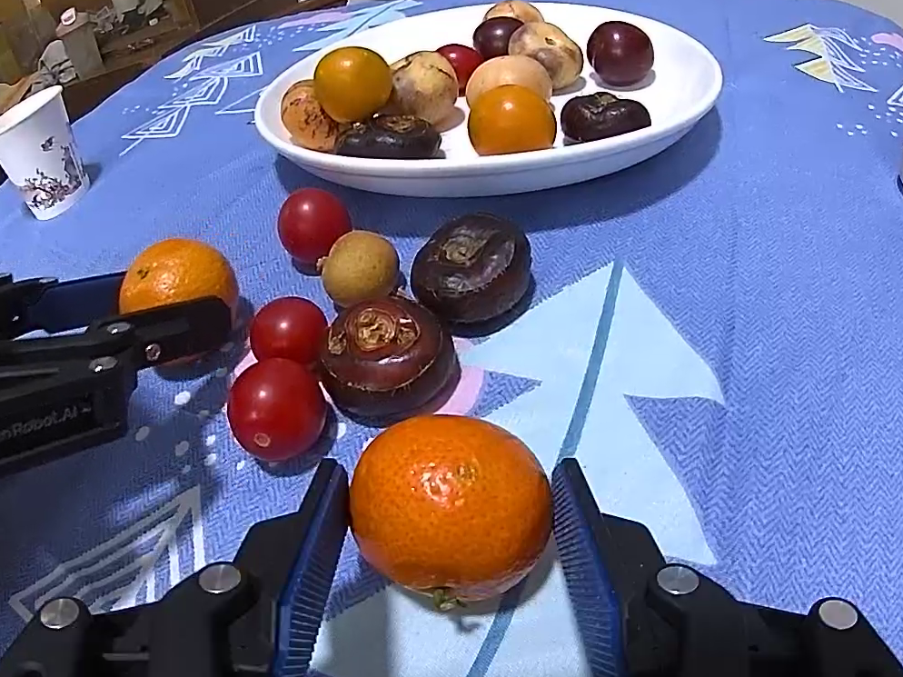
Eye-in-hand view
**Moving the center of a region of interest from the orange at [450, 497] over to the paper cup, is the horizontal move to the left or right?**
left

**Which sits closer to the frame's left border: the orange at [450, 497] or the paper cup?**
the paper cup

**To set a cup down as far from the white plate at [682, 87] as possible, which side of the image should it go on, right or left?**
left

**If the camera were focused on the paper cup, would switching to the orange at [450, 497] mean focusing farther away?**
no

